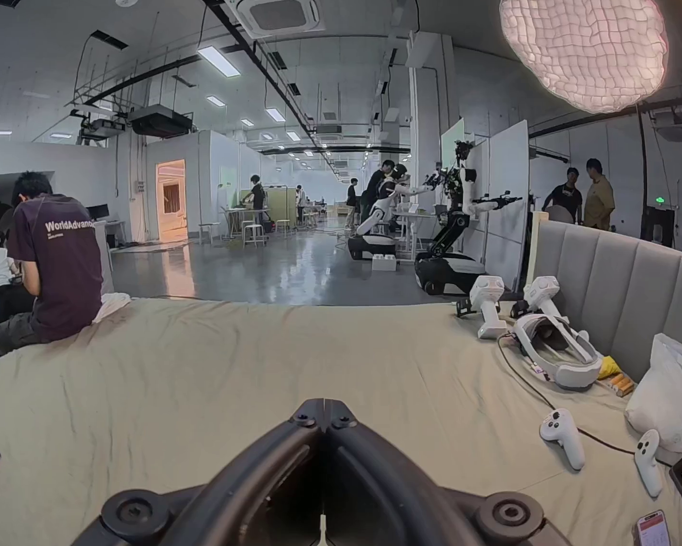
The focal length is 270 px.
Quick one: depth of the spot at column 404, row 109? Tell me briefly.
The camera is separated from the spot at column 404, row 109 by 240.6in.

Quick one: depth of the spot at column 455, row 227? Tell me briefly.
The camera is separated from the spot at column 455, row 227 by 98.3in.

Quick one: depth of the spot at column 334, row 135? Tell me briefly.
The camera is separated from the spot at column 334, row 135 by 280.2in.

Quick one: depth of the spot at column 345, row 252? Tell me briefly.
The camera is separated from the spot at column 345, row 252 by 185.0in.

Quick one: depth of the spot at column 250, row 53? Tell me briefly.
The camera is separated from the spot at column 250, row 53 by 135.1in.

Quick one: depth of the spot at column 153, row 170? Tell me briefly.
The camera is separated from the spot at column 153, row 170 by 235.7in.

